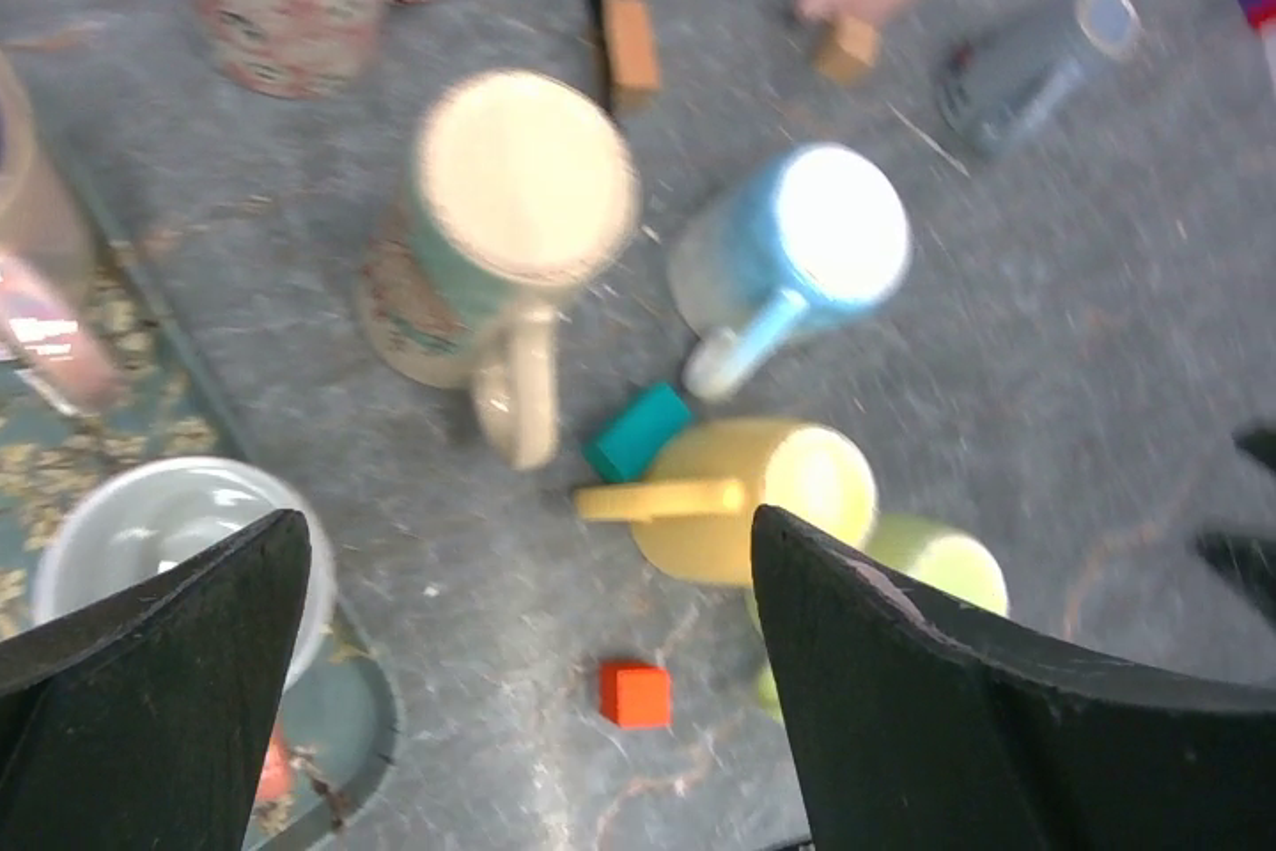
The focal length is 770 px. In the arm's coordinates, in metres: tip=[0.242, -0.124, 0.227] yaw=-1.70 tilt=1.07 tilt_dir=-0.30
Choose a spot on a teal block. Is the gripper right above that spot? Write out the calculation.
Teal block: at (638, 431)
Going straight down, the gripper lands at: (389, 543)
Offset right in the image ≈ 0.115 m
Offset up in the image ≈ 0.052 m
Image right, in the arm's axes = (cos(yaw), sin(yaw)) = (cos(-1.70), sin(-1.70)) = (-0.129, -0.992)
Image up, in the arm's axes = (-sin(yaw), cos(yaw)) = (0.992, -0.129)
Move = offset right * image right + offset up * image up = 0.115 * (-0.129, -0.992) + 0.052 * (0.992, -0.129) = (0.037, -0.121) m
Goal = tip + move = (0.242, -0.124) + (0.037, -0.121) = (0.279, -0.245) m
Length of the move = sqrt(0.037^2 + (-0.121)^2) = 0.127 m
Lined up (within 0.02 m)? 0.127 >= 0.02, so no
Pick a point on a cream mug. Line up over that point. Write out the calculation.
Cream mug: at (509, 195)
Going straight down, the gripper lands at: (389, 543)
Offset right in the image ≈ 0.018 m
Offset up in the image ≈ 0.107 m
Image right, in the arm's axes = (cos(yaw), sin(yaw)) = (cos(-1.70), sin(-1.70)) = (-0.129, -0.992)
Image up, in the arm's axes = (-sin(yaw), cos(yaw)) = (0.992, -0.129)
Move = offset right * image right + offset up * image up = 0.018 * (-0.129, -0.992) + 0.107 * (0.992, -0.129) = (0.104, -0.032) m
Goal = tip + move = (0.242, -0.124) + (0.104, -0.032) = (0.346, -0.156) m
Length of the move = sqrt(0.104^2 + (-0.032)^2) = 0.109 m
Lined up to begin with (within 0.02 m)? 0.109 >= 0.02, so no
